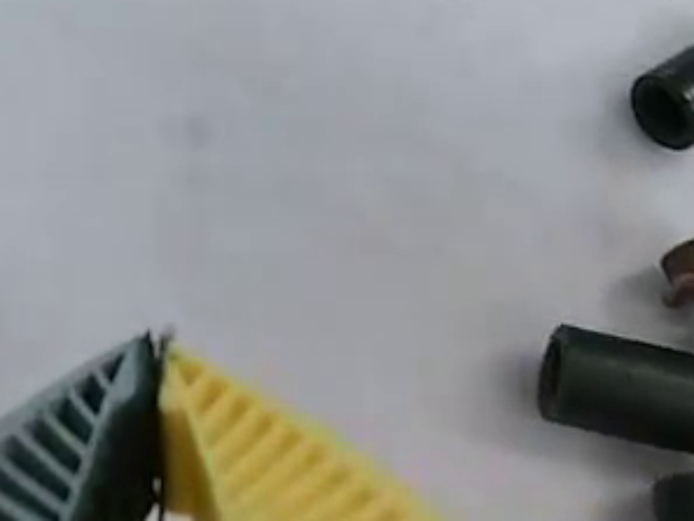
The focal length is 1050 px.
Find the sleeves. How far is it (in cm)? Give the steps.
Location: (648, 388)
Endpoints: (639, 441), (661, 346)
Size in the image = sqrt((661 - 639)^2 + (441 - 346)^2) = 98 px
Physical size: about 1.8 cm
Distance from the camera = focal length * physical size / size in the image = 1050 * 1.8 / 98 = 19.3 cm
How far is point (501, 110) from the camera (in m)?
0.23
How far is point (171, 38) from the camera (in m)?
0.24
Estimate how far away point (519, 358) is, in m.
0.21
